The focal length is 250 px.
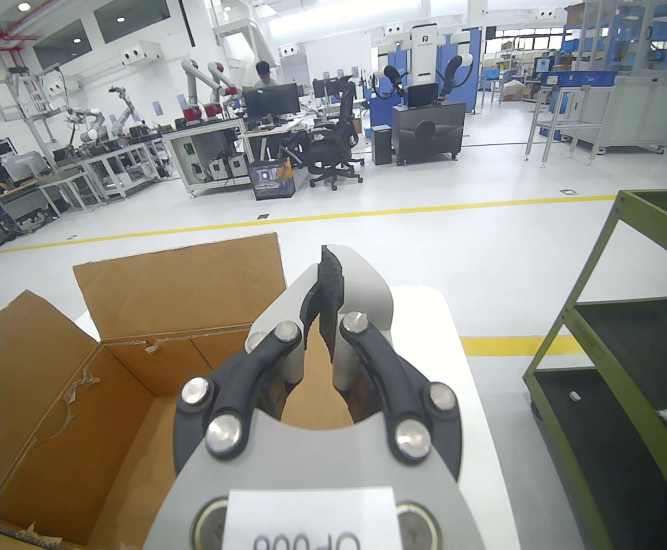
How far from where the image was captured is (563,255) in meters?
1.43

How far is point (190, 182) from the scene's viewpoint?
11.546ft

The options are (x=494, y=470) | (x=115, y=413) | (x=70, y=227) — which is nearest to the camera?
(x=494, y=470)

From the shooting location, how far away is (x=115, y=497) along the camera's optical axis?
1.061 feet

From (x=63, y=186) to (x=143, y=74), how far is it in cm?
302.6

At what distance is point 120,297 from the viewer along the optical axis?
0.35m

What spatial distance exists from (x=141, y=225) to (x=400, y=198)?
304.6 cm

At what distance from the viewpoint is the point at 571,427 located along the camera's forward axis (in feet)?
2.23

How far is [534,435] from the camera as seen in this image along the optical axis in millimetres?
772

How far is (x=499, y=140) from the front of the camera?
137.99 inches

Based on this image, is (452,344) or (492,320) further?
(492,320)

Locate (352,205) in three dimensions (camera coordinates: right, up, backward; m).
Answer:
(0.295, 0.607, -2.488)

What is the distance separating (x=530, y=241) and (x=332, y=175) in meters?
2.11

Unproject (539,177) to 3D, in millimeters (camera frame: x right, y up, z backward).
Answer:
(2230, 917, -2392)

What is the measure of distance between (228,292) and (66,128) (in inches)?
253.65

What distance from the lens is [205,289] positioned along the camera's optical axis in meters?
0.32

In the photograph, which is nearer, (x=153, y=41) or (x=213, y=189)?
(x=213, y=189)
